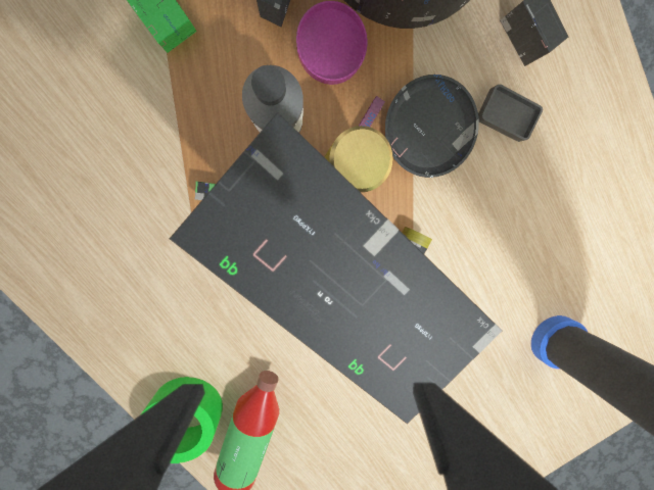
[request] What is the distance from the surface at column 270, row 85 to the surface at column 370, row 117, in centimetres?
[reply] 17.0 cm
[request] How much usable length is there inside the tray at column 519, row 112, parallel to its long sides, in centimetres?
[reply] 7.6 cm
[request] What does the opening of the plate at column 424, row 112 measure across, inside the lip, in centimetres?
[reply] 12.8 cm
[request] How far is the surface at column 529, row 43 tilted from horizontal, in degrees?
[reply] 90°
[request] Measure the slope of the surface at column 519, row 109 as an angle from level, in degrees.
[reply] 1°
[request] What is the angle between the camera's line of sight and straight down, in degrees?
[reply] 12°
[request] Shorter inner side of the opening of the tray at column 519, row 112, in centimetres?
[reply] 4.5 cm
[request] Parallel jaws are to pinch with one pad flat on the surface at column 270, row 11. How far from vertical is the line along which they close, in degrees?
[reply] 90°
